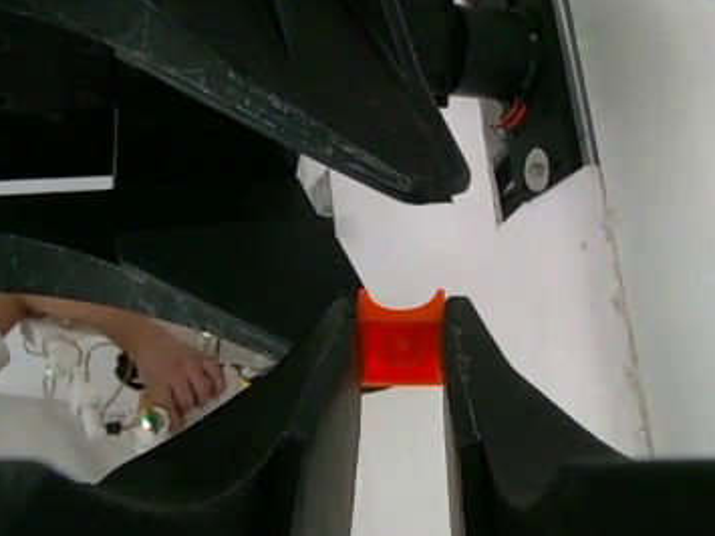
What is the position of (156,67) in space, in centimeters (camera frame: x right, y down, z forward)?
(-3.7, -3.7, 14.8)

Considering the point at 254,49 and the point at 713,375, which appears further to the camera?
the point at 713,375

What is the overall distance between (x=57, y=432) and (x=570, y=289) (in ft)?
2.577

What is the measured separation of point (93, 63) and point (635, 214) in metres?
0.343

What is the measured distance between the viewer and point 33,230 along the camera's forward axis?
19.1 cm

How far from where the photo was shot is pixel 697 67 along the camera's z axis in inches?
15.58

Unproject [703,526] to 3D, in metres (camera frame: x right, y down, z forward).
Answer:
(0.014, 0.010, 0.031)

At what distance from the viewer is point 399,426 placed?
0.798m

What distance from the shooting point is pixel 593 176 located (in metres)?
0.483

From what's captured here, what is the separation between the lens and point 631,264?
45.5cm

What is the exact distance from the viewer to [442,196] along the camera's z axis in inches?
5.36

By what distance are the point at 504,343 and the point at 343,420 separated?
0.497 metres

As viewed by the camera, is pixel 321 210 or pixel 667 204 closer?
pixel 667 204

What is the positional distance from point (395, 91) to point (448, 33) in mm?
352

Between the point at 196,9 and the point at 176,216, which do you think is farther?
the point at 176,216

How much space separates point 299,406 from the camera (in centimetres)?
9.6

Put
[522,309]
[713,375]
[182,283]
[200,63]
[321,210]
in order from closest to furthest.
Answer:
[200,63], [182,283], [713,375], [522,309], [321,210]

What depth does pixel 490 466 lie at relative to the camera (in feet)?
0.238

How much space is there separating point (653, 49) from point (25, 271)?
0.359 meters

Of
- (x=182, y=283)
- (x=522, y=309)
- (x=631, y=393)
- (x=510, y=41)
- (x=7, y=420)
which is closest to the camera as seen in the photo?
(x=182, y=283)

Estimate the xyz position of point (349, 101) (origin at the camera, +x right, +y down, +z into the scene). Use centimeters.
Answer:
(-0.1, -3.0, 14.5)

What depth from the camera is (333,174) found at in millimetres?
989

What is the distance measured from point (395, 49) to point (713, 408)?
0.315 metres
